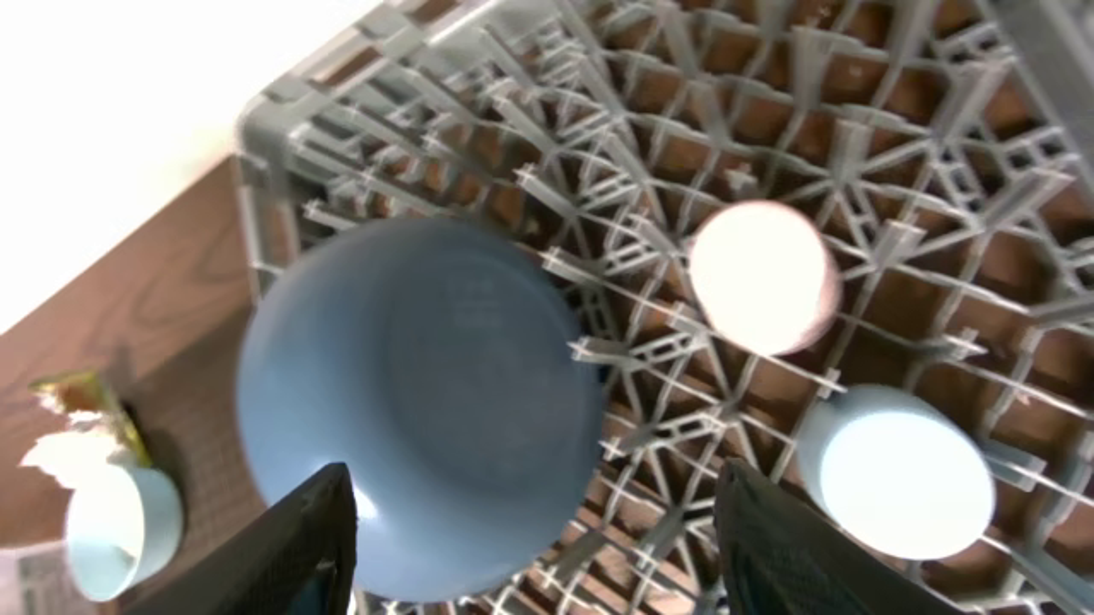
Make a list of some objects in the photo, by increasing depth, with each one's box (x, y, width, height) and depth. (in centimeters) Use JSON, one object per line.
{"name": "light blue cup", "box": [797, 384, 198, 176], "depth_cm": 21.5}
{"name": "dark blue bowl", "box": [238, 219, 365, 382], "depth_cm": 24.7}
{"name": "pink cup", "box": [689, 200, 152, 155], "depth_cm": 24.7}
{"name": "grey dish rack", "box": [238, 0, 856, 613], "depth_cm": 30.1}

